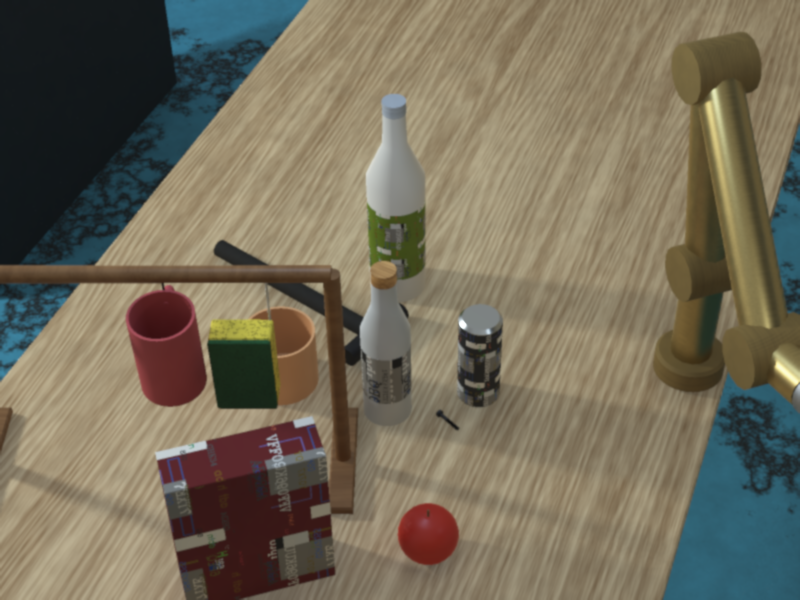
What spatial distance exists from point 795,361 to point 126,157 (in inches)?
80.74

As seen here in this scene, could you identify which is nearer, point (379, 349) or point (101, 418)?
point (379, 349)

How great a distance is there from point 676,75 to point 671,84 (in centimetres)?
72.8

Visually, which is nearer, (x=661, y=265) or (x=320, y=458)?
(x=320, y=458)

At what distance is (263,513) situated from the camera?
56.87 inches

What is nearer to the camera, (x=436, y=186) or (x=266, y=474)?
(x=266, y=474)

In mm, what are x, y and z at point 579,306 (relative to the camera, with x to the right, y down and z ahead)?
(241, 9, 1866)

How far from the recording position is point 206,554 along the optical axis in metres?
1.461

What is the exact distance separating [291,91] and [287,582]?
0.965m

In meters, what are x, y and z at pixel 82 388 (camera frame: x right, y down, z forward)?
(-0.403, 0.112, 1.769)

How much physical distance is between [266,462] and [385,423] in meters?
0.325

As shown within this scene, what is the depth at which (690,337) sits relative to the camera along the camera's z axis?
170.6 cm

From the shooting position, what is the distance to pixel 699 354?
1724 millimetres

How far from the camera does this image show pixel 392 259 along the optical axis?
71.90 inches

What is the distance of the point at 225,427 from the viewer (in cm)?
171.7

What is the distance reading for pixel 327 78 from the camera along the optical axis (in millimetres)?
2274

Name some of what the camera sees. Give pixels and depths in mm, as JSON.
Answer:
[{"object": "bottle", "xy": [385, 351], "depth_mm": 1626}, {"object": "mug", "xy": [170, 357], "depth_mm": 1457}]

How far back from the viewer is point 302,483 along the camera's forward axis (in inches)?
56.34
